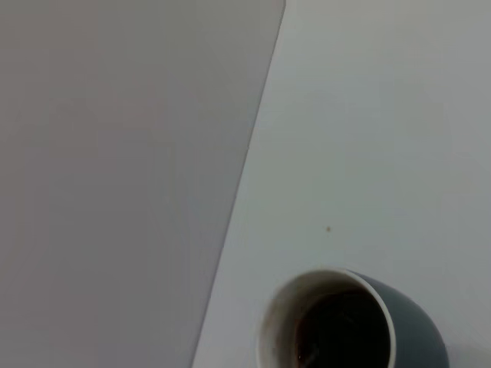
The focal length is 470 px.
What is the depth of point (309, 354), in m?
0.288
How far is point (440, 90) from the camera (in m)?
0.363
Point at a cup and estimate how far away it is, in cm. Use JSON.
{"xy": [333, 317], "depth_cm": 30.1}
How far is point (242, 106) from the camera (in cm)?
46.3
